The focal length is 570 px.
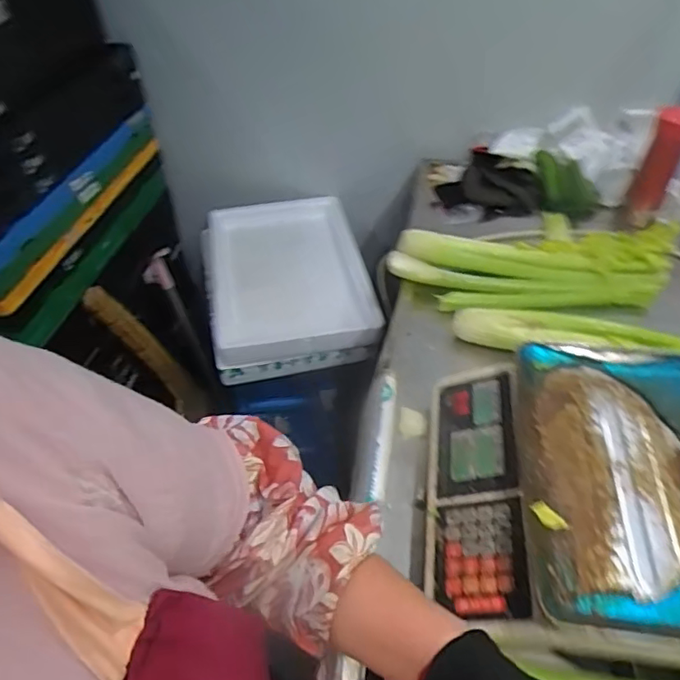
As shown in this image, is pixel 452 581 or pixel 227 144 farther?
pixel 227 144

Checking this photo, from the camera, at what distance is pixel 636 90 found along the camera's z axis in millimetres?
1099

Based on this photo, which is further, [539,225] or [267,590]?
[539,225]

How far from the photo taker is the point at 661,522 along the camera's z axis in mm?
531

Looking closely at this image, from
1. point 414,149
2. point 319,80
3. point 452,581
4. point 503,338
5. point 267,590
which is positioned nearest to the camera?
point 267,590

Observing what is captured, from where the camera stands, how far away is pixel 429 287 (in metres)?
0.886

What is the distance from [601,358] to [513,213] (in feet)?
1.593

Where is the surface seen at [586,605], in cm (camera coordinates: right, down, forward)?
(20.7, 22.3, 47.6)

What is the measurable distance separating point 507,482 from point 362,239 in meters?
0.919

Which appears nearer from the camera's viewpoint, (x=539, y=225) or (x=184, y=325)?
(x=539, y=225)

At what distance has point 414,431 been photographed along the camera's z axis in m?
0.719

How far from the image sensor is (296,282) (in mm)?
1248

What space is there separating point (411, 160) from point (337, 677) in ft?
3.214

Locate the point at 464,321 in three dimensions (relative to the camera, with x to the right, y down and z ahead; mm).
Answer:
(180, -27, 821)

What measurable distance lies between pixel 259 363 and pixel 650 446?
0.623 meters

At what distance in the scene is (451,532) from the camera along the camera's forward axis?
58.9cm

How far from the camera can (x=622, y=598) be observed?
1.581 ft

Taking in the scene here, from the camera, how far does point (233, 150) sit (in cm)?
142.4

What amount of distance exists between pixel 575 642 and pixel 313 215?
0.976 m

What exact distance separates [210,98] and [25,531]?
4.195 feet

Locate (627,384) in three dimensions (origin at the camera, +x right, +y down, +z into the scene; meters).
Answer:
(0.326, 0.051, 0.644)

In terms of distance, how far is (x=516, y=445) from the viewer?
60.9cm

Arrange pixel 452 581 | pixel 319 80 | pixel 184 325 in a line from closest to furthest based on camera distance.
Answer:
pixel 452 581, pixel 319 80, pixel 184 325
